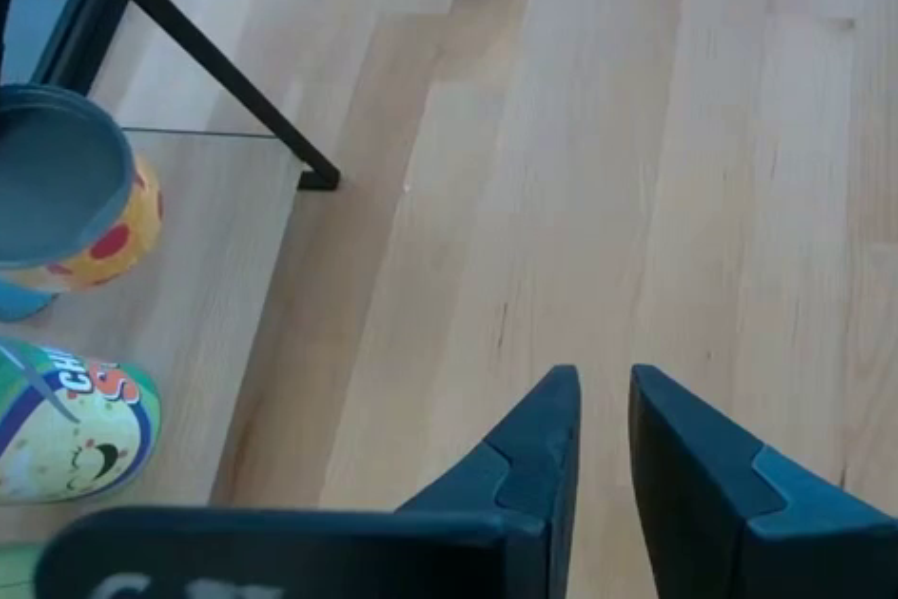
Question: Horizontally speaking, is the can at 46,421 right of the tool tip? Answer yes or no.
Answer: no

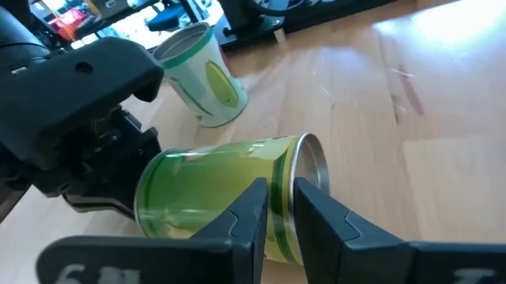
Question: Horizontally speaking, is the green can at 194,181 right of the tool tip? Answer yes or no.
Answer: no

